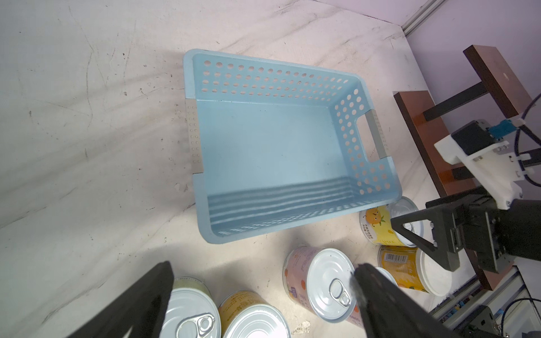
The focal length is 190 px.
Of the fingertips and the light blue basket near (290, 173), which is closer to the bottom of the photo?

The fingertips are nearer the bottom of the photo than the light blue basket near (290, 173).

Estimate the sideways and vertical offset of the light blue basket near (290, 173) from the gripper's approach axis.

You'd move 4.2 centimeters right and 6.7 centimeters down.

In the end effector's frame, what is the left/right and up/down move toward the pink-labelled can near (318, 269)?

It's 6.4 centimeters right and 11.9 centimeters down.

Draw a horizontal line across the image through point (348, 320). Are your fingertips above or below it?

In the image, the fingertips are above point (348, 320).

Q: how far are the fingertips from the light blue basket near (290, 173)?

My estimate: 23.5 centimeters.

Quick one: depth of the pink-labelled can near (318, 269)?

Roughly 22.9 centimeters from the viewpoint.

